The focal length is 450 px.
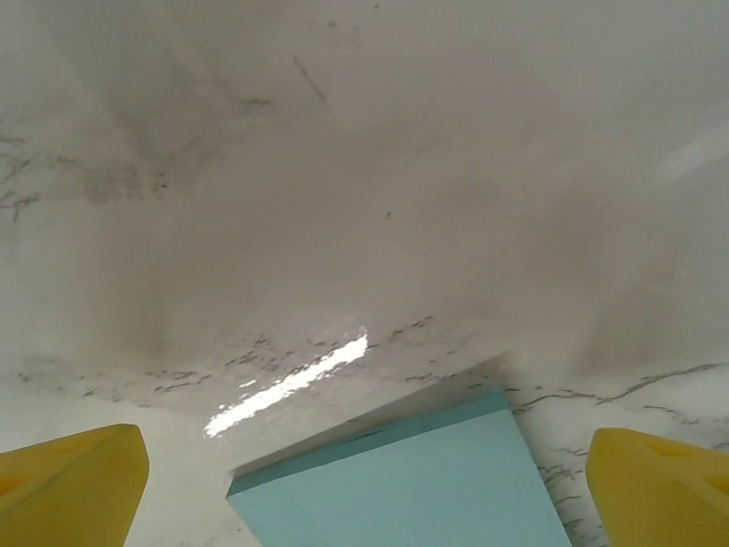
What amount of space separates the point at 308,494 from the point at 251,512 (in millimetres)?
17

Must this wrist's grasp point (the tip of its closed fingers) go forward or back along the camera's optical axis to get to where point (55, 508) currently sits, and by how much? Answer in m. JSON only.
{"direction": "back", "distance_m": 0.025}

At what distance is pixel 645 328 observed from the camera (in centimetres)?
10.5

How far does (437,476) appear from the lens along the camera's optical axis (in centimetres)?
11.5

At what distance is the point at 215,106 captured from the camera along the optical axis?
0.286 ft

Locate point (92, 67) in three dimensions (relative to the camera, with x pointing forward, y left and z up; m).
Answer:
(0.084, 0.053, 0.039)

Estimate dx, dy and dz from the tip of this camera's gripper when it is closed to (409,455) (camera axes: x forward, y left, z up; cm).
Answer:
(1.9, -1.0, -1.1)

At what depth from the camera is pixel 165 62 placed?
0.08m

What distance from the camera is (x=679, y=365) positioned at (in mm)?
109

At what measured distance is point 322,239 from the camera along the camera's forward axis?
0.318ft

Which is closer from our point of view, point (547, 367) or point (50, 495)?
point (50, 495)

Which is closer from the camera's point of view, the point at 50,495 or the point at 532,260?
the point at 50,495

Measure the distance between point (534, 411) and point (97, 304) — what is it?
0.11 meters

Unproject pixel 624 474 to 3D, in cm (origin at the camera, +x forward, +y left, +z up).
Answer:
(8.1, -4.8, -3.7)

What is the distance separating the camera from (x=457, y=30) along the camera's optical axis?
3.23 inches

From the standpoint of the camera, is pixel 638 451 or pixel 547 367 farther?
pixel 547 367

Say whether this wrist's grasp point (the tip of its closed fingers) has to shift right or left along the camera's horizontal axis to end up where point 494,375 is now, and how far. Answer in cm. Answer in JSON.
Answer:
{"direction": "right", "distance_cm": 3.1}

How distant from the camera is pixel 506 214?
0.311 ft

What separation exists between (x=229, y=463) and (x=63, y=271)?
2.52 inches

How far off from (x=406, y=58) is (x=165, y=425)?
4.14 inches

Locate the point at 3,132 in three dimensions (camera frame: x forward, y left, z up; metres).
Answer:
(0.089, 0.073, 0.028)

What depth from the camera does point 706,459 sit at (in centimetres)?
7.4

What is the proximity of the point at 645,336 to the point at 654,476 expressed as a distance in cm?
4.2

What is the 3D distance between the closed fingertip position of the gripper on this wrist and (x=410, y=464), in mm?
26

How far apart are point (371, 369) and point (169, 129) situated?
0.07m
